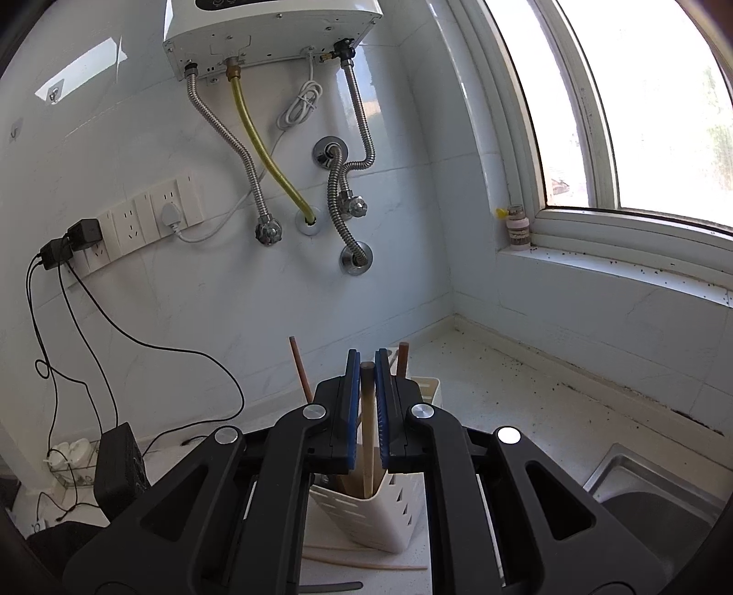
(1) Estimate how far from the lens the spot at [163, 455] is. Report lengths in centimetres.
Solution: About 41 cm
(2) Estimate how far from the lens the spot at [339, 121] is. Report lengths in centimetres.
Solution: About 46 cm
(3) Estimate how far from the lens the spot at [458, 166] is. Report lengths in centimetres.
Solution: About 49 cm
